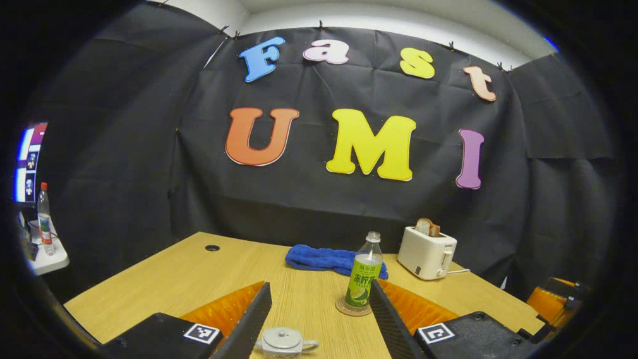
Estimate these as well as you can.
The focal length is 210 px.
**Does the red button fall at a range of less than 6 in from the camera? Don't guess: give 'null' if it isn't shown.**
null

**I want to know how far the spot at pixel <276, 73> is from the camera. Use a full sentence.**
The spot at pixel <276, 73> has a depth from the camera of 34 in.

